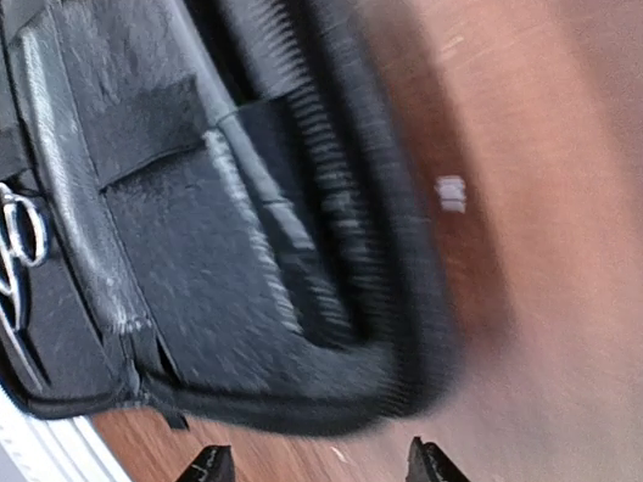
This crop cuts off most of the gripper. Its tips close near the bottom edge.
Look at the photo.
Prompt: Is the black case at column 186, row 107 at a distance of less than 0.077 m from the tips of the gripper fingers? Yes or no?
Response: no

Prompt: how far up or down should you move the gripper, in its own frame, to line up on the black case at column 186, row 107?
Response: 0.079 m up

